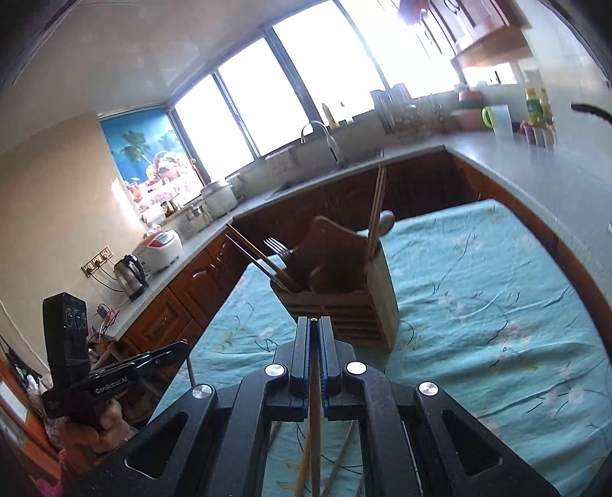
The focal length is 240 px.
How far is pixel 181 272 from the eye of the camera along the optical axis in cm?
115.3

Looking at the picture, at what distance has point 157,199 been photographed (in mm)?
1704

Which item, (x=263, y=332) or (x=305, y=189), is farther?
(x=305, y=189)

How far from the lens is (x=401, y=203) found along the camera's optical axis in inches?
47.99

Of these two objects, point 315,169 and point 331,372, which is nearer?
point 331,372

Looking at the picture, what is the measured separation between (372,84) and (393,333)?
6.219ft

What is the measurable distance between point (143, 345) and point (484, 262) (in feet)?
4.162

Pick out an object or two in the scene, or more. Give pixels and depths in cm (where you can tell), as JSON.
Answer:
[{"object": "rice cooker", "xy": [160, 244], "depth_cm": 115.8}, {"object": "fork", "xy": [277, 246]}, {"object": "slatted wooden utensil holder", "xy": [344, 301], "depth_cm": 27.6}, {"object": "kettle", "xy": [129, 275], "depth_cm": 99.3}]

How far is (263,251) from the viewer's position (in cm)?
167.5

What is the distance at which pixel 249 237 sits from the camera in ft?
5.395

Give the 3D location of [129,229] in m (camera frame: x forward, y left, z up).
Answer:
(1.336, 1.329, 0.238)

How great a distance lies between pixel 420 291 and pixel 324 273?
0.612 feet

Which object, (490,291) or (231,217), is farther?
(231,217)

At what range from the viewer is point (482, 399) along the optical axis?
17.5 centimetres

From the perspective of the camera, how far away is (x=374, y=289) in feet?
0.845

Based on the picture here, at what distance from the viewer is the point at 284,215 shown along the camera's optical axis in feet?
4.844

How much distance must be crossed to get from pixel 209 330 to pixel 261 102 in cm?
201.1

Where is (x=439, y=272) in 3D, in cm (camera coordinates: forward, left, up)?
(37.7, -23.0, -1.8)
